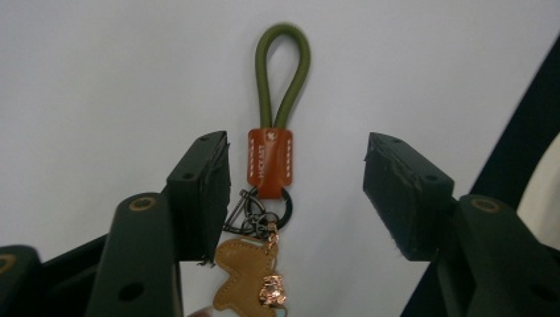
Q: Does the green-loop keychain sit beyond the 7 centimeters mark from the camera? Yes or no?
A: Yes
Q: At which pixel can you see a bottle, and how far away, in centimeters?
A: No bottle in view
